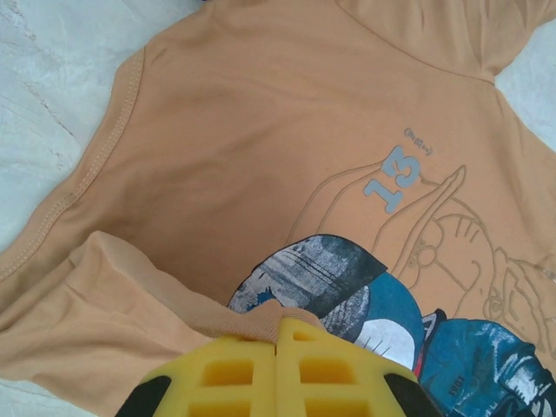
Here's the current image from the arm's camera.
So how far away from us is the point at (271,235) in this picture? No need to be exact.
9 inches

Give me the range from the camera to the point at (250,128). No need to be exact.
9 inches

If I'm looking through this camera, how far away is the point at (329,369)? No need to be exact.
3 inches

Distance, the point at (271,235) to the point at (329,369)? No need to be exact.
6 inches

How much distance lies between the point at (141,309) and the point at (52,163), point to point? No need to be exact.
4 inches

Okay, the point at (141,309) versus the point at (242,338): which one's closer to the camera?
the point at (242,338)

